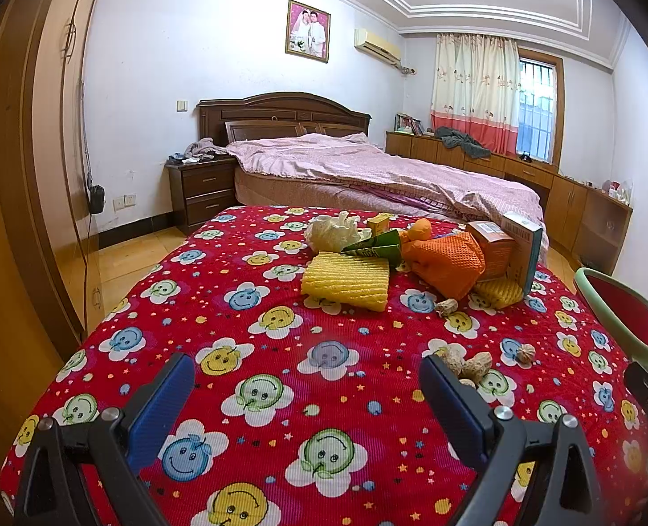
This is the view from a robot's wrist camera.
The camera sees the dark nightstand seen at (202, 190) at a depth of 1.70 m.
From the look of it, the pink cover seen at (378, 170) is 1.33 m from the camera.
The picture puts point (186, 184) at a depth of 1.61 m.
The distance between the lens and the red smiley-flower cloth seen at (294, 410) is 0.14 m.
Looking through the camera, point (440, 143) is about 3.03 m away.
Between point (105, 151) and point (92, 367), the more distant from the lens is point (105, 151).
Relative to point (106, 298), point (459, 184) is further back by 0.29 m.
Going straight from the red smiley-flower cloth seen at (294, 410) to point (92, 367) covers 0.15 m.
